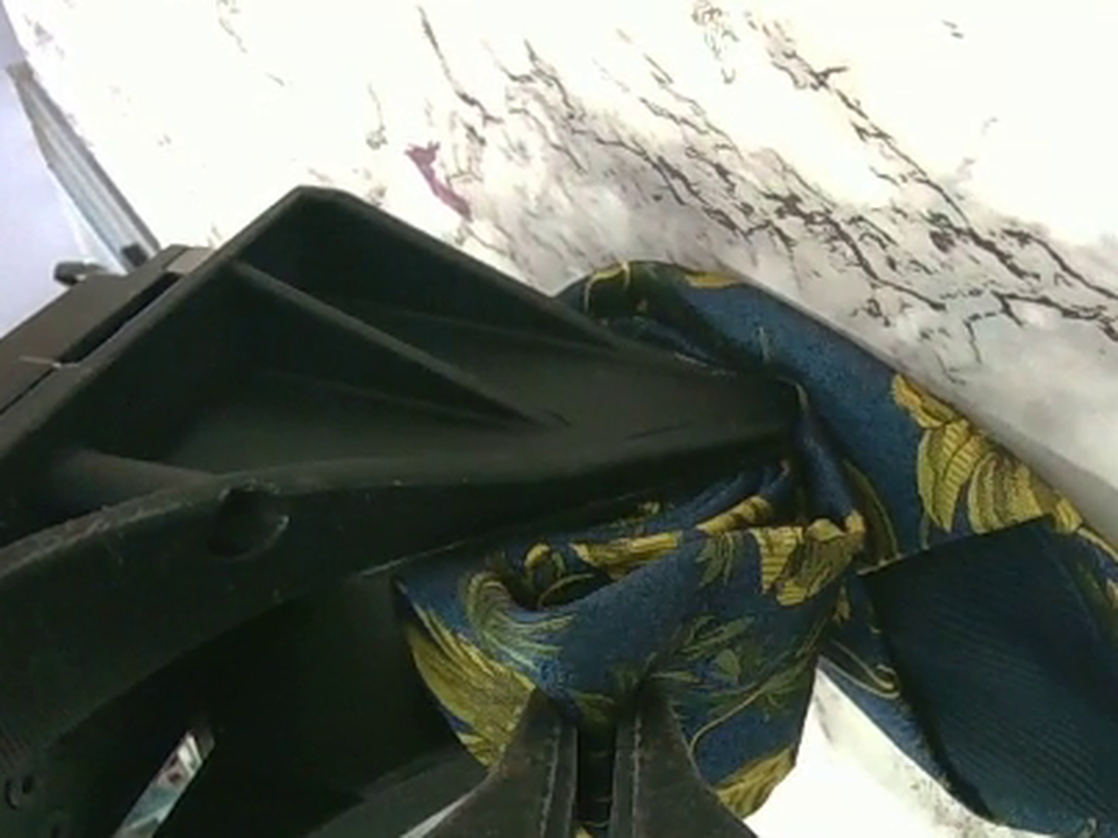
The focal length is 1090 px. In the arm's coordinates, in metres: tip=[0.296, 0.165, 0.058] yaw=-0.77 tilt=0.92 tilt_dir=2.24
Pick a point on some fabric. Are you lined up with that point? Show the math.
Fabric: at (903, 559)
Spot straight below the gripper: (873, 554)
Offset right in the image ≈ 0.013 m
Offset up in the image ≈ 0.014 m
Image right, in the arm's axes = (cos(yaw), sin(yaw)) = (cos(-0.77), sin(-0.77)) = (0.718, -0.696)
Image up, in the arm's axes = (-sin(yaw), cos(yaw)) = (0.696, 0.718)
Move = offset right · image right + offset up · image up = 0.013 · (0.718, -0.696) + 0.014 · (0.696, 0.718) = (0.019, 0.001) m
New position = tip + move = (0.296, 0.165) + (0.019, 0.001) = (0.315, 0.166) m
Length of the move = √(0.019² + 0.001²) = 0.019 m
Lined up (within 0.02 m)? 0.019 < 0.02, so yes
